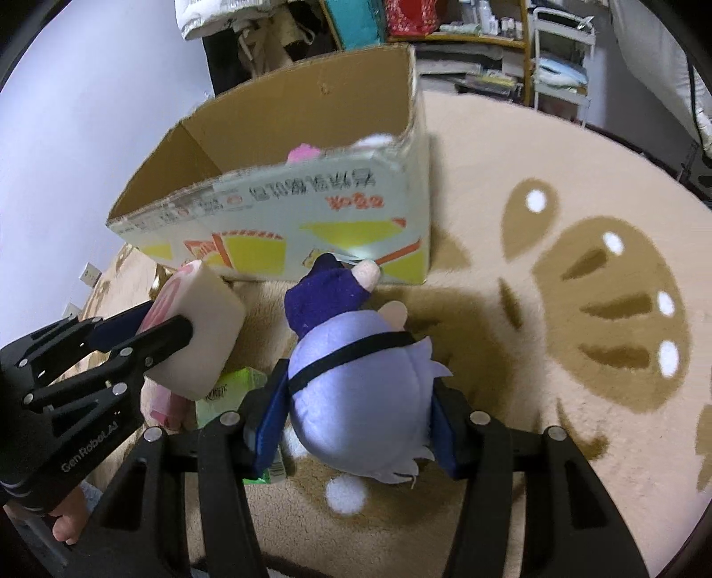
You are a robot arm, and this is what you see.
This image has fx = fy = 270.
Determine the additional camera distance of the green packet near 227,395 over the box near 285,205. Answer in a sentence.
Relative to the camera, the green packet near 227,395 is deeper than the box near 285,205 by 0.031 m.

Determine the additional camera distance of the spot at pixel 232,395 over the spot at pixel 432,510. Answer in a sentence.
Relative to the camera, the spot at pixel 232,395 is deeper than the spot at pixel 432,510 by 0.036 m.

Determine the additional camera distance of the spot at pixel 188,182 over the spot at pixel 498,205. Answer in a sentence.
Relative to the camera, the spot at pixel 188,182 is deeper than the spot at pixel 498,205 by 0.050 m.

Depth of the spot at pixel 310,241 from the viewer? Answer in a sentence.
Seen from the camera, the spot at pixel 310,241 lies at a depth of 0.148 m.

